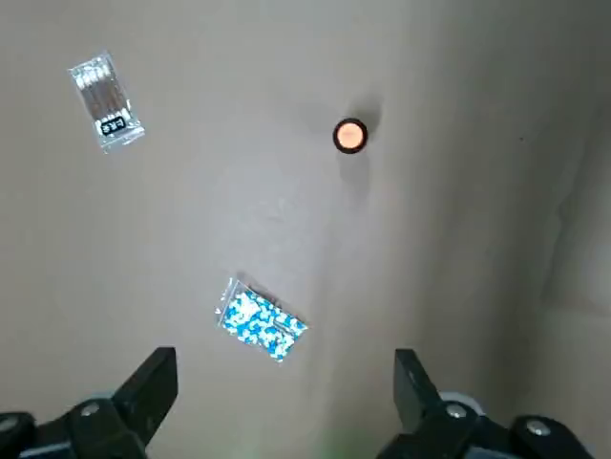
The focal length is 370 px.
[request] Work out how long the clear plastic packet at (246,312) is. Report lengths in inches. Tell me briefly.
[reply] Somewhere around 6 in.
